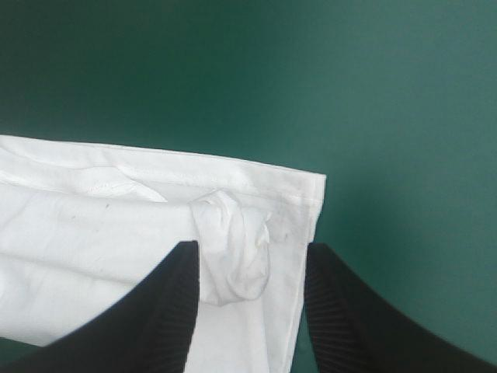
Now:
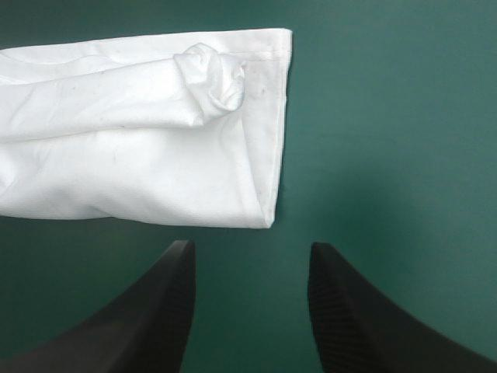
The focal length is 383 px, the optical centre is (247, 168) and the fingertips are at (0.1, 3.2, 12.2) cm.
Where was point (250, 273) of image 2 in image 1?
out of view
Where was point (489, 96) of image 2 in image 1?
out of view
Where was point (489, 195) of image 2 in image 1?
out of view
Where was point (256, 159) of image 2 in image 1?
[272, 312]
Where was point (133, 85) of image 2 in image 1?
[142, 233]
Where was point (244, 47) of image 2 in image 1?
[270, 185]
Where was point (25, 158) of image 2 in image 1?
[15, 274]
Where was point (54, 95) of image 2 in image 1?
[52, 217]
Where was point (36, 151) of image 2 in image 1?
[28, 273]
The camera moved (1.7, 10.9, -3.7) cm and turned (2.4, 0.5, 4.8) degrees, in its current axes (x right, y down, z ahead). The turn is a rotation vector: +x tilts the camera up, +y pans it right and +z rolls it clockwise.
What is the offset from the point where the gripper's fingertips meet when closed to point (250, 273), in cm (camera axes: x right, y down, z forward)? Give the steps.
Match in image 1: out of view, so can't triangulate
Estimated depth: about 27.6 cm
Right of the camera = (x - centre x) * depth / focal length = (250 - 247) * 27.6 / 383 = 0.2 cm
Down from the camera = (y - centre y) * depth / focal length = (273 - 168) * 27.6 / 383 = 7.6 cm
Offset = (right, down, depth) - fingertips = (0.2, 7.6, 27.6) - (0.1, 3.2, 12.2) = (0.1, 4.4, 15.4) cm
Would the fingertips close on that exact spot? no
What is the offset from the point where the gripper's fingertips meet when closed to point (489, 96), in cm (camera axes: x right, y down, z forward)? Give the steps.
Match in image 1: out of view, so can't triangulate
Estimated depth: about 23.9 cm
Right of the camera: about 14.9 cm
Down from the camera: about -4.4 cm
Offset = (right, down, depth) - fingertips = (14.9, -4.4, 23.9) - (0.1, 3.2, 12.2) = (14.8, -7.6, 11.7) cm
Would the fingertips close on that exact spot? no
